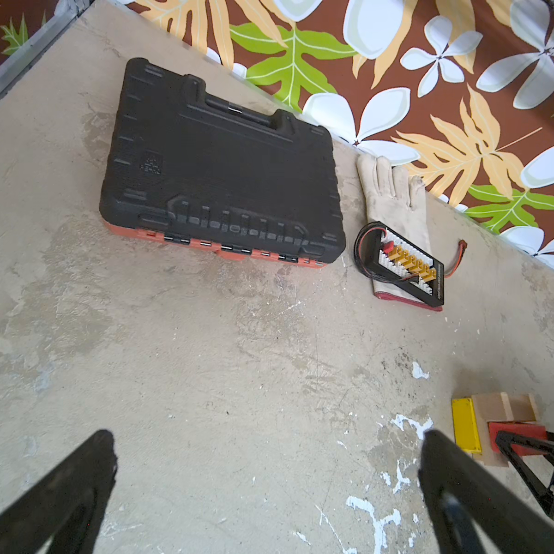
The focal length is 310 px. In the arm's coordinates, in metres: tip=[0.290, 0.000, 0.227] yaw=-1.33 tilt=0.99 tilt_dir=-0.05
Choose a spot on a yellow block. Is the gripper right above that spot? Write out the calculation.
Yellow block: pixel (461, 405)
Where the gripper would land: (162, 445)
Error right in the image ~ 0.372 m
Error up in the image ~ 0.040 m
Image right, in the arm's axes = (cos(yaw), sin(yaw)) = (cos(-1.33), sin(-1.33)) = (0.238, -0.971)
Image up, in the arm's axes = (-sin(yaw), cos(yaw)) = (0.971, 0.238)
Move = error right * image right + error up * image up = 0.372 * (0.238, -0.971) + 0.040 * (0.971, 0.238) = (0.127, -0.352) m
Goal = tip + move = (0.290, 0.000) + (0.127, -0.352) = (0.417, -0.352) m
Distance to move = sqrt(0.127**2 + (-0.352)**2) = 0.374 m
Lined up (within 0.02 m)? 0.374 >= 0.02, so no
